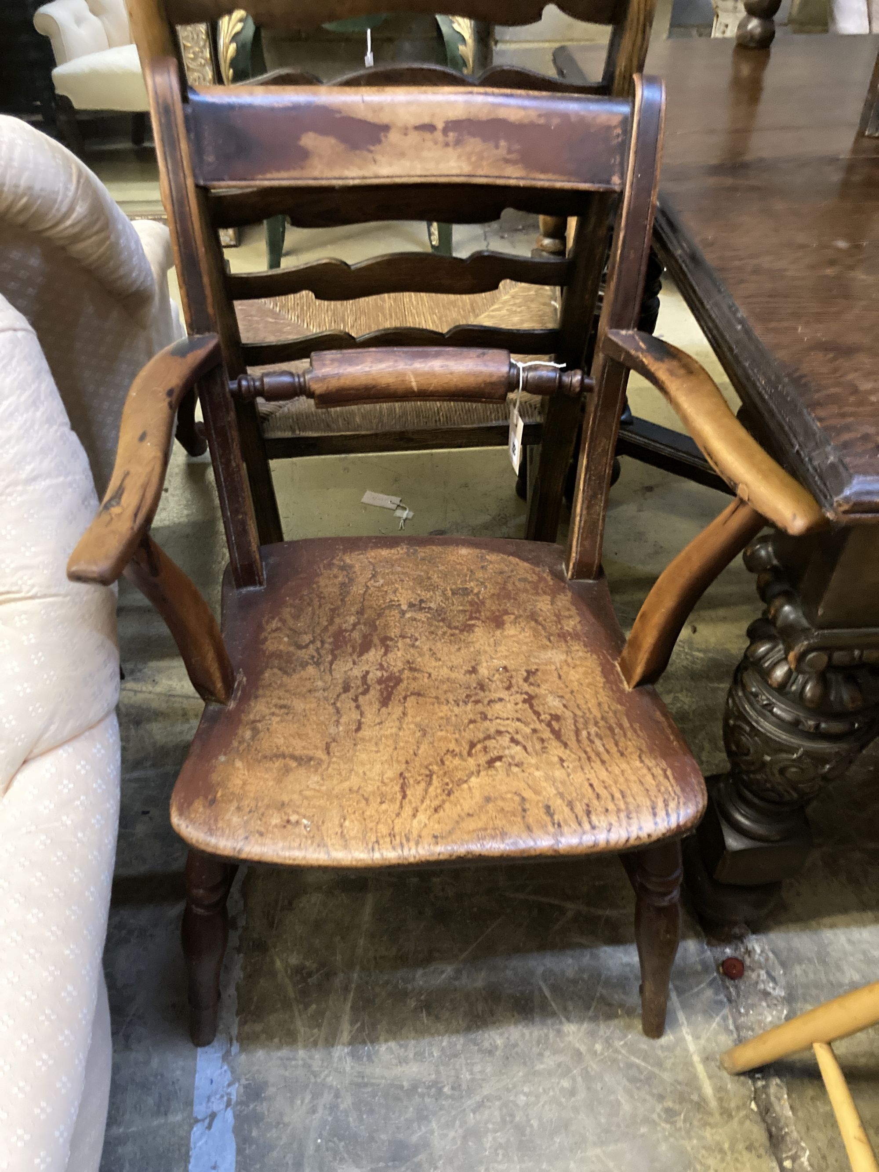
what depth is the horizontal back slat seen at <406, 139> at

96.7cm.

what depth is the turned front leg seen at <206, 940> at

106.6cm.

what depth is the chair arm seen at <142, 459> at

86.2cm.

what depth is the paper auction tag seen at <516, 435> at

115.4cm.

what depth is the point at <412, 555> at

117.5cm.

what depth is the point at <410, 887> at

131.4cm.

